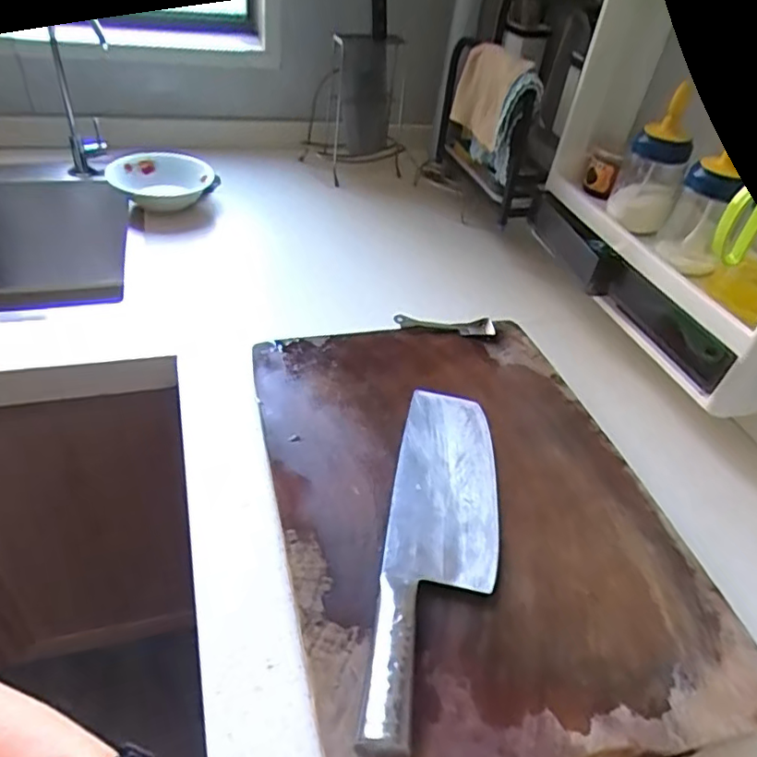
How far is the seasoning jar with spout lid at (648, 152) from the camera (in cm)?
64.1
